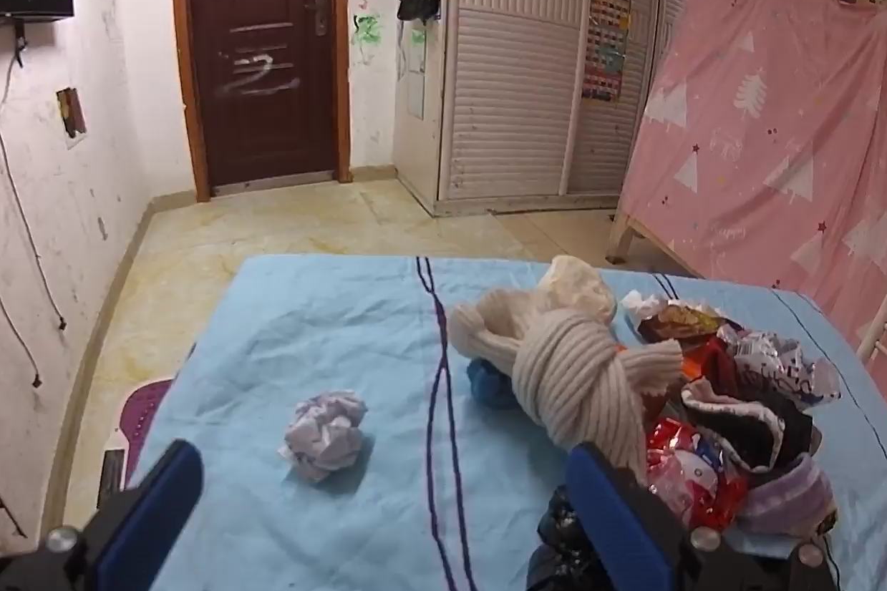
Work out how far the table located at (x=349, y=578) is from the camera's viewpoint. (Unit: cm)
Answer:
~14.7 cm.
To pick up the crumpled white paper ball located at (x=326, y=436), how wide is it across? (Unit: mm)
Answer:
~34 mm.
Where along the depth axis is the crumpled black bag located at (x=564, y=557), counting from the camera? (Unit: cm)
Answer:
~12.9 cm.
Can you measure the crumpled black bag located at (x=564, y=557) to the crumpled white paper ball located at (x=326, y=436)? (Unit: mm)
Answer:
~106 mm.
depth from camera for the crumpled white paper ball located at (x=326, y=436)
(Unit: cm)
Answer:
~17.9 cm.
